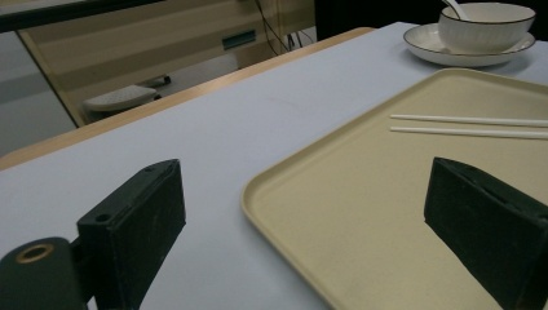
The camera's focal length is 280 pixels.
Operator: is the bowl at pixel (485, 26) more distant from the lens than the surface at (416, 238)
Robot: Yes.
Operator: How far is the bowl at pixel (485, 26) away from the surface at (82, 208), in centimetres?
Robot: Just about 52.1 centimeters.
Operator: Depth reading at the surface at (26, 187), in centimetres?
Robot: 30.2 centimeters or so.
